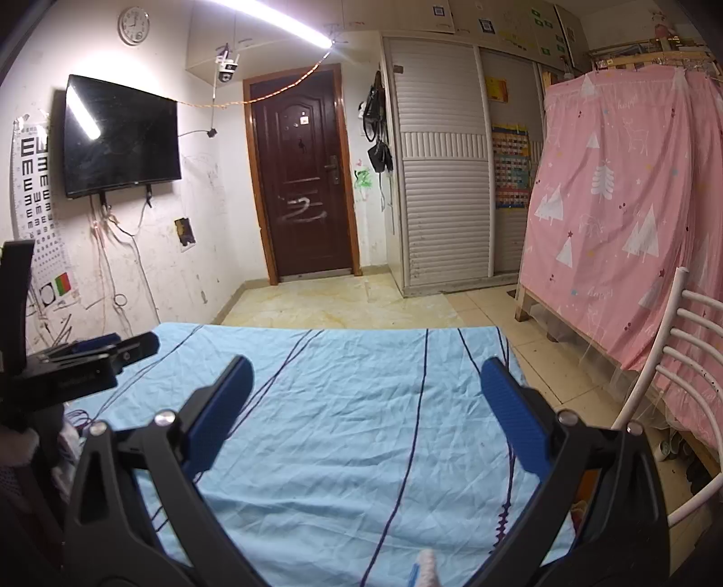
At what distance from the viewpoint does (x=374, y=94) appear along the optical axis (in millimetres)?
1576

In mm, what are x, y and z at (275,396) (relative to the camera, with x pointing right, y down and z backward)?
(-95, 118, -265)

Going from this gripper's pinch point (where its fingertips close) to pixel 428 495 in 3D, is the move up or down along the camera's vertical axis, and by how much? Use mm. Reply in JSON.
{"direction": "down", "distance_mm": 114}

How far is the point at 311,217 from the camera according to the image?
2.49 m

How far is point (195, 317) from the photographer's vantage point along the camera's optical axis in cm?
164.0

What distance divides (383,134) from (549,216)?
1220 millimetres

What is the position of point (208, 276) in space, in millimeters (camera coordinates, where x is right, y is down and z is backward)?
(-1215, -64, -1907)

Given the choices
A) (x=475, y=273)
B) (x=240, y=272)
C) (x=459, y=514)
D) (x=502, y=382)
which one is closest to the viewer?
(x=502, y=382)

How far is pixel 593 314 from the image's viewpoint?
96.6cm

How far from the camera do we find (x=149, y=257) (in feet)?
3.88

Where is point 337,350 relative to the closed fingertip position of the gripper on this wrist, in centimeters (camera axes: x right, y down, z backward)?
(-3.6, 4.4, -20.6)

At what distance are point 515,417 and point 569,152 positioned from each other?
1.60m

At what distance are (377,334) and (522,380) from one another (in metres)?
0.19

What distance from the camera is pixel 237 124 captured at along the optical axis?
80.36 inches

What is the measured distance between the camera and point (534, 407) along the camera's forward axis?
0.07 m

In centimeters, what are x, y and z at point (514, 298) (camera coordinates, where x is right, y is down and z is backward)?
(113.8, 10.6, -193.0)

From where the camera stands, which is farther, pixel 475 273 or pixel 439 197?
pixel 475 273

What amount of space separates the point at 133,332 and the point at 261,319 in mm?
1084

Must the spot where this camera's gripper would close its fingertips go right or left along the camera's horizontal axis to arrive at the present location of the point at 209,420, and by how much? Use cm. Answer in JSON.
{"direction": "left", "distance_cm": 4.9}

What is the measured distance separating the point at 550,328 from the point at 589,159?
37.89 inches

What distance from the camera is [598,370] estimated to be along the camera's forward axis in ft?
2.94

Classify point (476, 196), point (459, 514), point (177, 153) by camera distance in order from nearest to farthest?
1. point (459, 514)
2. point (177, 153)
3. point (476, 196)

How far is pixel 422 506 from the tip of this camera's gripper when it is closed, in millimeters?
125

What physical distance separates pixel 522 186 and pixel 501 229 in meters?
0.41

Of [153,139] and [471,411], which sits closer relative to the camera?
[471,411]

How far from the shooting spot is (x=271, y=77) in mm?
1889

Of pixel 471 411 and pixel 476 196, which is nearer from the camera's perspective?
pixel 471 411
